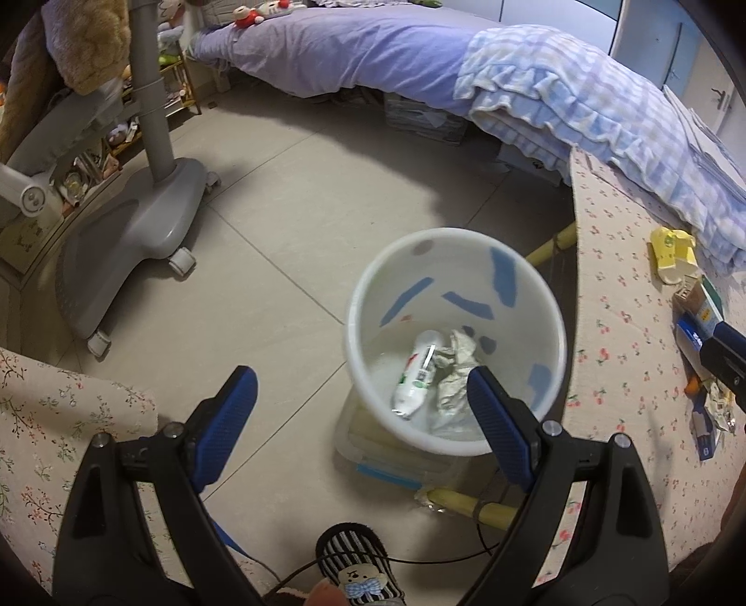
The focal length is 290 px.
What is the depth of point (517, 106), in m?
0.355
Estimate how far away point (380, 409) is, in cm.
17.3
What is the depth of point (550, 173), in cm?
72.0
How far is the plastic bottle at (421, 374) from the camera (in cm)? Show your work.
Actual size ≈ 3.7 cm
Edge pixels: (404, 368), (433, 379)
Size in pixels = √((433 − 404)² + (379 − 368)²) = 31 px
Depth = focal length × actual size / size in pixels = 290 × 3.7 / 31 = 34.6 cm
